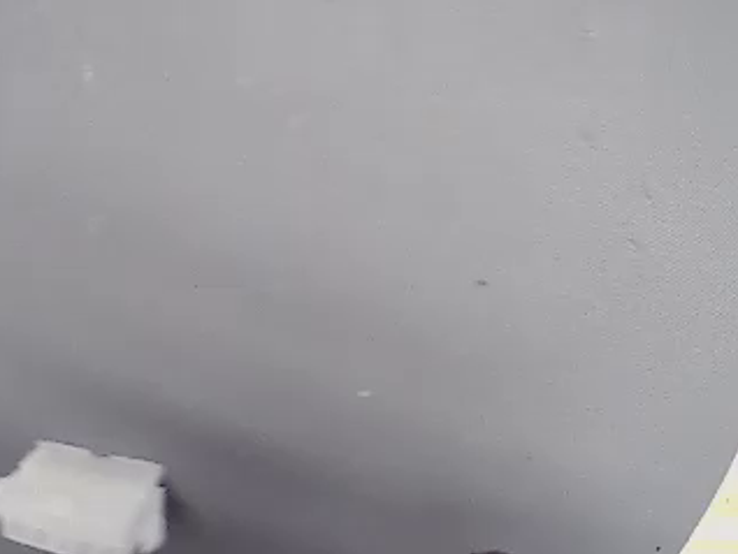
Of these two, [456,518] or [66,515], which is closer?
[66,515]

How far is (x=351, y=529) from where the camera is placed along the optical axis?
0.115 m

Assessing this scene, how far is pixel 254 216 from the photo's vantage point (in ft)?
0.346

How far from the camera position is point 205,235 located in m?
0.106

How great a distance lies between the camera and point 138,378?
10.9 centimetres

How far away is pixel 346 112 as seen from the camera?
10.4 cm

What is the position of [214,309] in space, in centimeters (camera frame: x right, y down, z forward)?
(-2.5, 0.5, 10.8)

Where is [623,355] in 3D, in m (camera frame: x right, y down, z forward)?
(0.050, 0.016, 0.111)

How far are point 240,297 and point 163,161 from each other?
2.6 cm

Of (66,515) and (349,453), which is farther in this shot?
(349,453)

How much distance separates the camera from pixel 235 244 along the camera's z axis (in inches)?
4.18

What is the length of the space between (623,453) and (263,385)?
75mm

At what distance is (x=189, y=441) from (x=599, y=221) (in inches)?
3.27

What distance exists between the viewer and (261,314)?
0.354 feet

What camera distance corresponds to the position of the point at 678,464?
4.58 inches

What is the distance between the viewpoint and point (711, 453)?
0.383 feet

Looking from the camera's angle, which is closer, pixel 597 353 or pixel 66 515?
pixel 66 515

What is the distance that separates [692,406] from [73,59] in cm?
14.2

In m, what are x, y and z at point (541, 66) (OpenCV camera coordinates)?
(0.032, -0.035, 0.103)

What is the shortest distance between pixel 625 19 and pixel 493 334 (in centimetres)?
6.5
